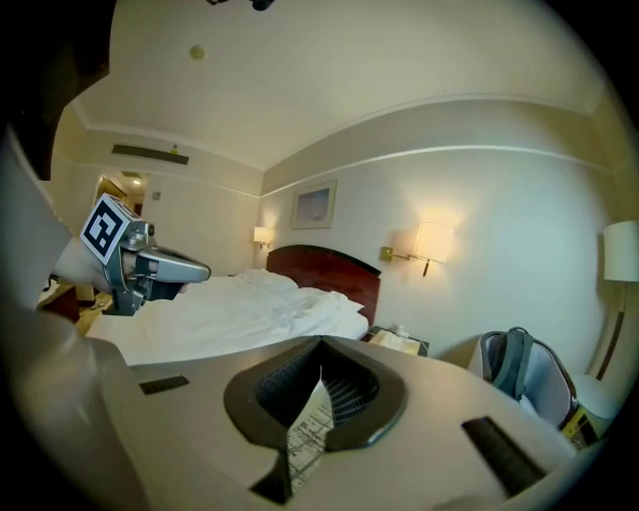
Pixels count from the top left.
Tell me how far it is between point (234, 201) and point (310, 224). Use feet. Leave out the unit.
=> 6.2
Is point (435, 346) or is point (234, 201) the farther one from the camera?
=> point (234, 201)
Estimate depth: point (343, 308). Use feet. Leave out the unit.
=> 4.1
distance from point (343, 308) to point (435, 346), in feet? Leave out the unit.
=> 2.8
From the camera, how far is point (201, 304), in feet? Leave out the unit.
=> 3.4
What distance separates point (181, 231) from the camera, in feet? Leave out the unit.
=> 6.8
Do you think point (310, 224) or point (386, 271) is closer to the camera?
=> point (386, 271)
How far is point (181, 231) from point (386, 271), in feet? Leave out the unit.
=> 10.4
